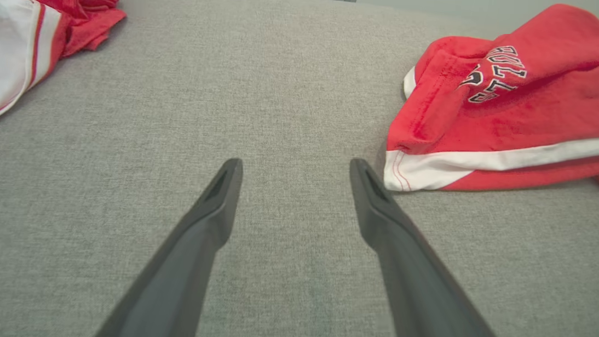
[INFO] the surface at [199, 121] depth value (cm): 19
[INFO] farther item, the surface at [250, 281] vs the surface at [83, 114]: surface at [83, 114]
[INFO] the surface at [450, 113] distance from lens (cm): 18
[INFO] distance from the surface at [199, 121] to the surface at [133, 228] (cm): 8
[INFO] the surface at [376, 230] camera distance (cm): 8
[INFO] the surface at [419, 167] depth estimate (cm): 19
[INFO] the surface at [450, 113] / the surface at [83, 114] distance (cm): 26
